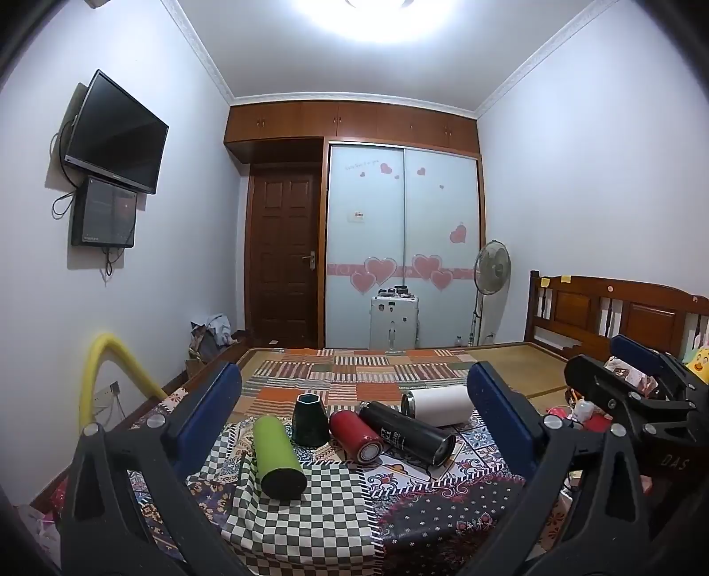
<question>Tell me the distance from the viewpoint to the white cup seen at (439, 405). Roughly is fine.</question>
<answer>467 mm</answer>
<question>Say whether pixel (395, 298) is located less than 1000 mm from the camera that shot this. (yes/no)</question>
<answer>No</answer>
<question>What's the distance from my viewpoint to the red cup seen at (355, 435)? Roughly is fine.</question>
<answer>392 mm</answer>
<question>Of the two, the dark green cup seen at (310, 418) and pixel (338, 77), which is closest to the camera?</question>
<answer>The dark green cup seen at (310, 418)</answer>
<question>How far is it from the black cup seen at (407, 433) over to pixel (280, 273)? Roughly is fine.</question>
<answer>2734 mm</answer>
<question>How far do you reckon the counter seen at (310, 509) is from the red cup seen at (355, 435)? Roughly is fine.</question>
<answer>149 mm</answer>
<question>Which is the closer of the two, pixel (351, 280) or the counter seen at (310, 509)?</question>
<answer>The counter seen at (310, 509)</answer>
